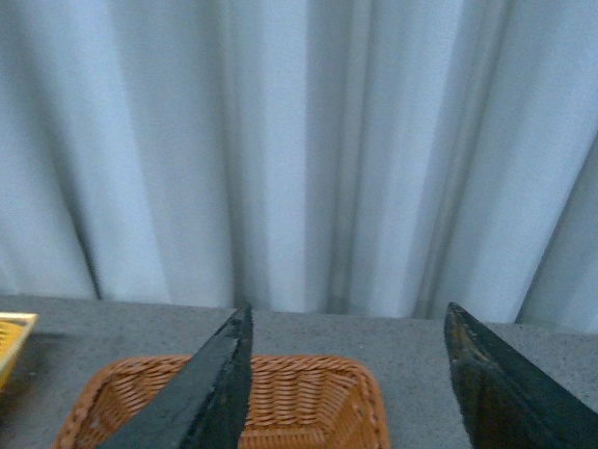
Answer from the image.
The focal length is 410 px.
<question>Does point (476, 273) fall at a range of less than 20 centimetres from the camera? Answer yes or no.</question>
<answer>No.</answer>
<question>Looking at this photo, what's the depth of point (283, 441) in cm? Leave out the unit.</question>
<answer>36</answer>
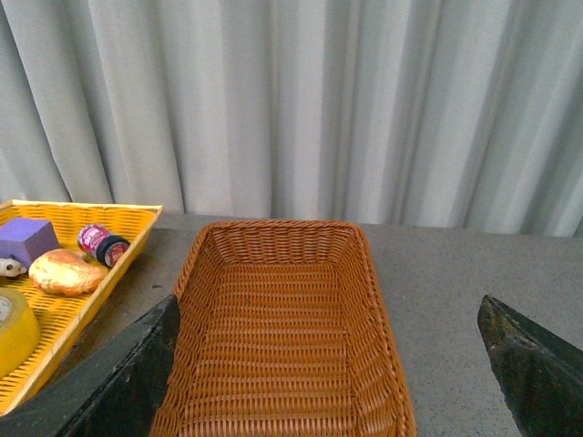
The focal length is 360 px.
<question>Does point (305, 230) fall at a range of less than 100 centimetres from the camera? Answer yes or no.</question>
<answer>Yes.</answer>
<question>Looking at this photo, what's the depth of point (409, 158) in cm? Leave out the unit.</question>
<answer>66</answer>
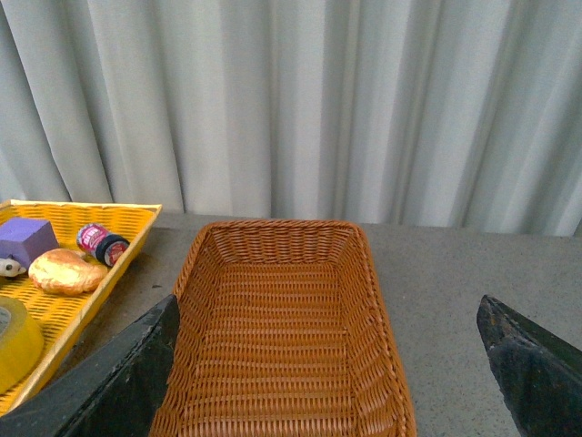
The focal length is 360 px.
<question>Does point (134, 225) fall at a range of less than 100 centimetres from the camera? Answer yes or no.</question>
<answer>Yes.</answer>
<question>Looking at this photo, what's the depth of point (338, 392) in cm? Leave out the unit.</question>
<answer>37</answer>
